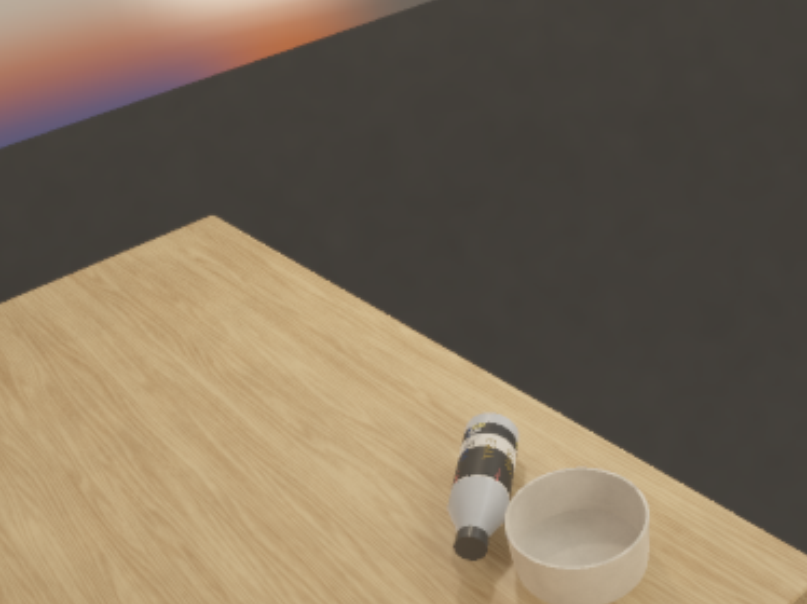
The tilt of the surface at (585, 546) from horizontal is 0°.
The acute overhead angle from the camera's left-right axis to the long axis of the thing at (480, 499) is 78°.
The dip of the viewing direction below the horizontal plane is 29°.
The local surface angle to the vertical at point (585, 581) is 2°.
